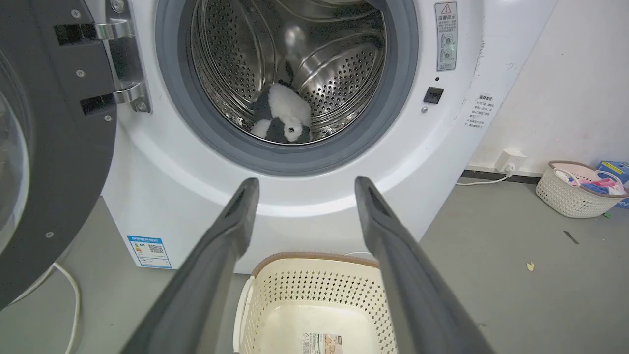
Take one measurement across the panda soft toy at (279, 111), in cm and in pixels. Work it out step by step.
True size: about 14.2 cm
Opposite edges: (253, 111), (310, 111)
Size in pixels = 310 - 253 = 57 px
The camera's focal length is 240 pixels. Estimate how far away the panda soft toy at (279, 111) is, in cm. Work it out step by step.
Depth = focal length * true size / size in pixels = 240 * 14.2 / 57 = 59.8 cm
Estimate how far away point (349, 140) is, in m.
0.392
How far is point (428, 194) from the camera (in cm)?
41.7
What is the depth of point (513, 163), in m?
1.003
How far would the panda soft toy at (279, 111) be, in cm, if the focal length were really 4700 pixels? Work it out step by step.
Depth = focal length * true size / size in pixels = 4700 * 14.2 / 57 = 1170.9 cm
